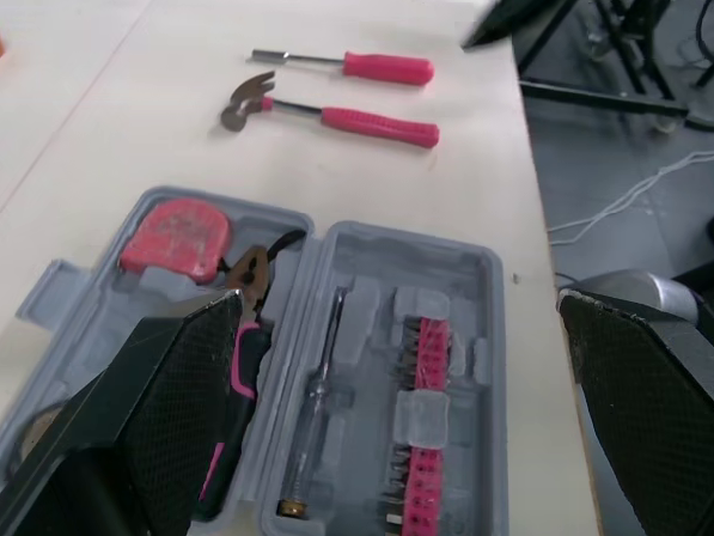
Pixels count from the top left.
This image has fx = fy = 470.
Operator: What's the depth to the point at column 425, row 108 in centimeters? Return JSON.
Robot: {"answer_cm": 43.8}
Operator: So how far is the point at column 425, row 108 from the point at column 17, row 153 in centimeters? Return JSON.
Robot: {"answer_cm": 33.6}
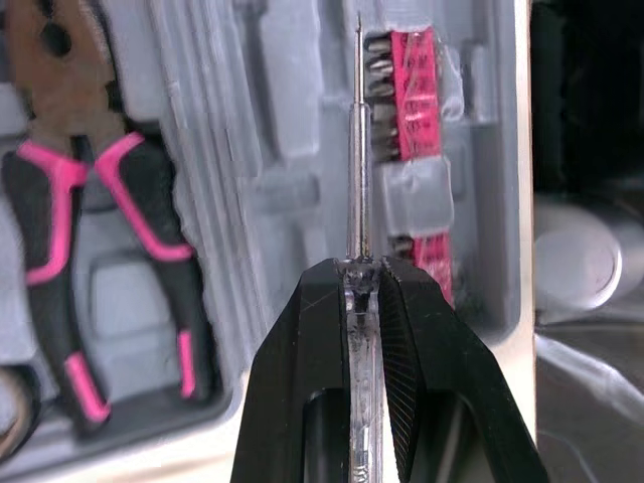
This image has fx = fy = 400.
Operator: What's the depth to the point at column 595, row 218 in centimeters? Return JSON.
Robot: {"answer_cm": 28.6}
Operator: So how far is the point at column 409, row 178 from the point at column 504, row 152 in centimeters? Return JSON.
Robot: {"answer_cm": 4.7}
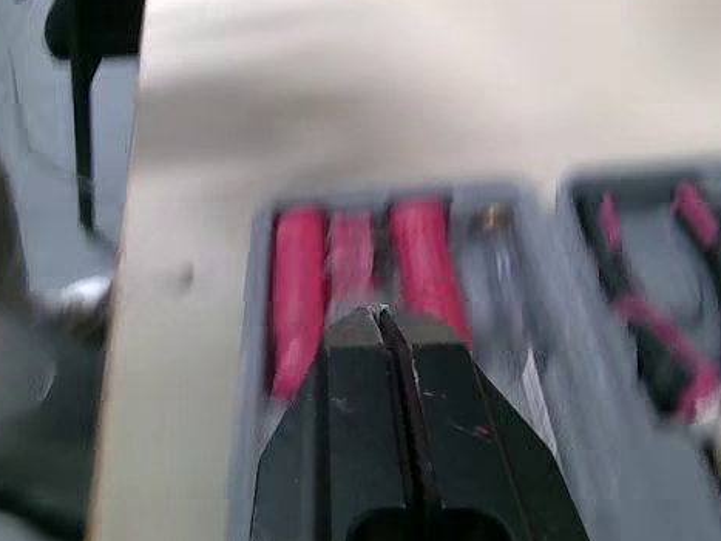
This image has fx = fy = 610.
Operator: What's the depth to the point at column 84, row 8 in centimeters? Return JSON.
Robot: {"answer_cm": 78.4}
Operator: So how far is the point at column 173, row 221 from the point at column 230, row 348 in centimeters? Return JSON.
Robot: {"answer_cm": 8.3}
